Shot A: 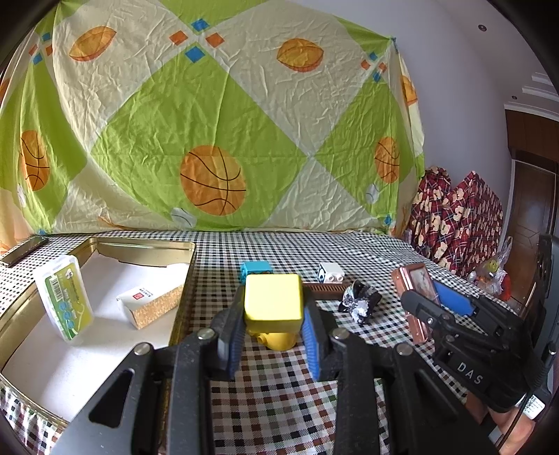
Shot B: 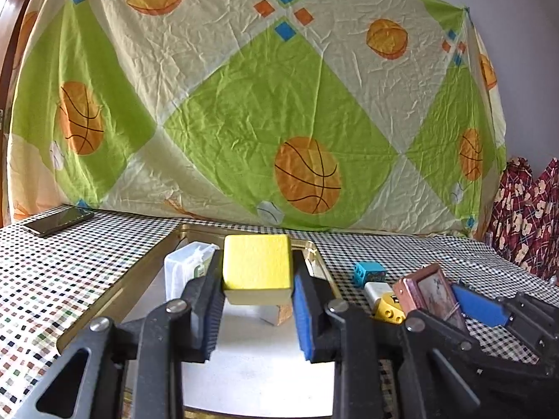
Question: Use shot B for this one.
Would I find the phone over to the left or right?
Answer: left

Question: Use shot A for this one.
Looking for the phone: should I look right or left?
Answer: right

